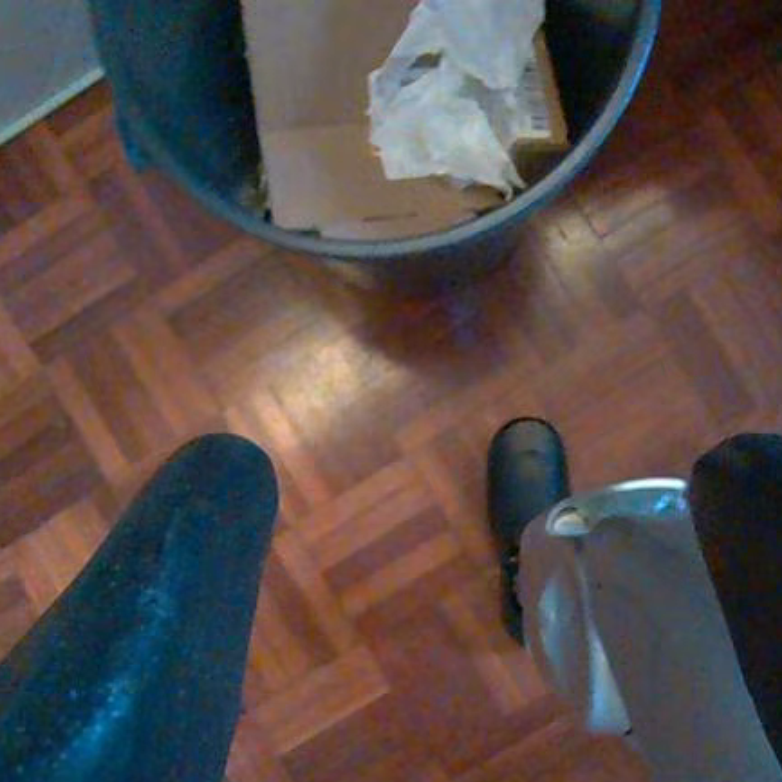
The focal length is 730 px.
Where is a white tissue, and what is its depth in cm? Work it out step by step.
Position in the image: (448, 112)
Opposite edges: (371, 78), (520, 97)
Apparent size = √((520 - 371)² + (97 - 78)²) = 150 px
Physical size ≈ 10.2 cm
Depth = focal length × physical size / apparent size = 730 × 10.2 / 150 = 49.6 cm
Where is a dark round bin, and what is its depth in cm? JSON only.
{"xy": [170, 53], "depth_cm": 44.6}
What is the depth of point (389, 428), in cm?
64.3
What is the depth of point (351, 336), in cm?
64.5
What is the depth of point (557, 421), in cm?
63.5
